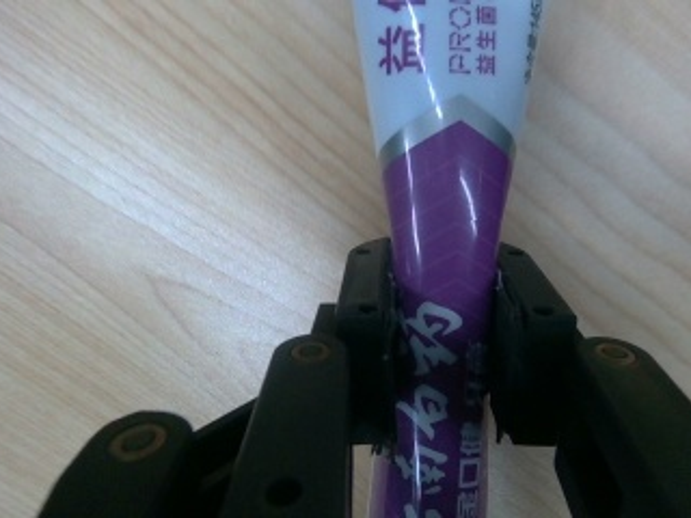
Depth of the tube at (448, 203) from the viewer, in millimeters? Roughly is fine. 81 mm
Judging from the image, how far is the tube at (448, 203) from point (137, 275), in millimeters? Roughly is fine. 95 mm
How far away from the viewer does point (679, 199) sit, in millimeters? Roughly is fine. 125 mm
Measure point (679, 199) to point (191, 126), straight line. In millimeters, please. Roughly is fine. 137 mm
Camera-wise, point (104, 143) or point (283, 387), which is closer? point (283, 387)
